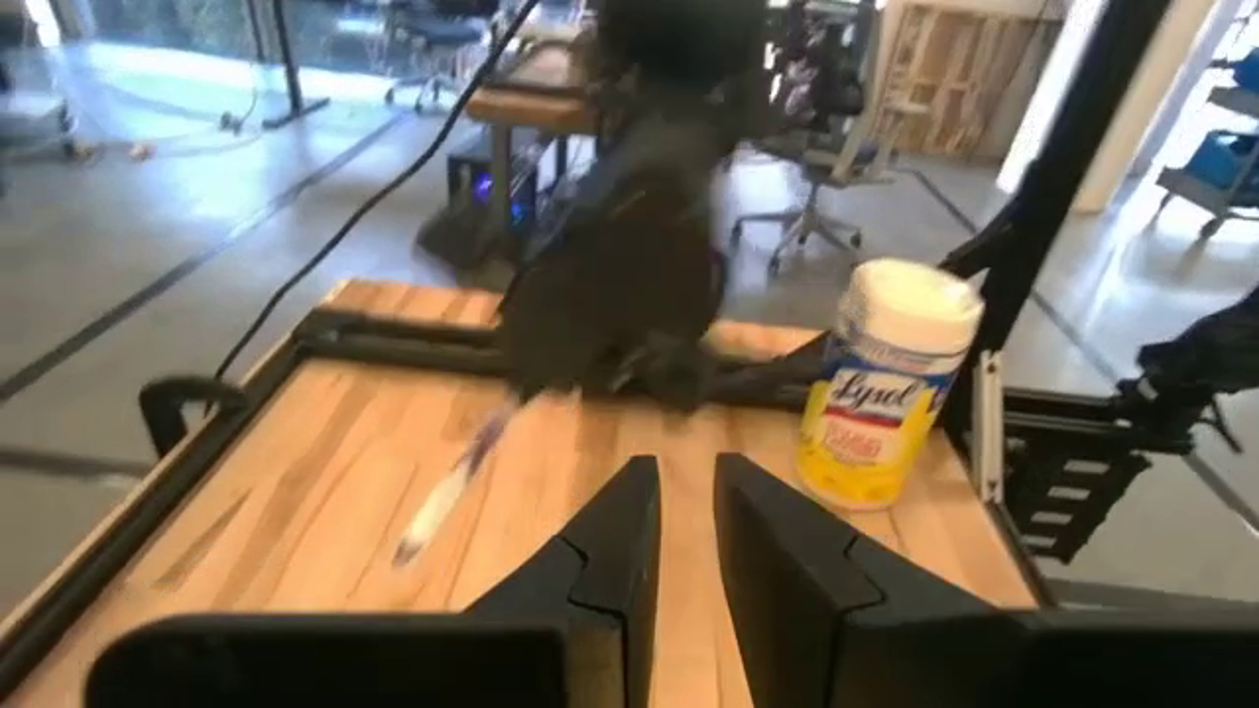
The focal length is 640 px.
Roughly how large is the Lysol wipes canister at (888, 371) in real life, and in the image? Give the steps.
Physical size ≈ 22.5 cm
Opposite edges: (844, 505), (924, 266)
Size in pixels = √((924 - 844)² + (505 - 266)²) = 252 px
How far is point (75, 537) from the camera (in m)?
1.491
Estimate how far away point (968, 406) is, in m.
0.682
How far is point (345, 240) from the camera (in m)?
2.922
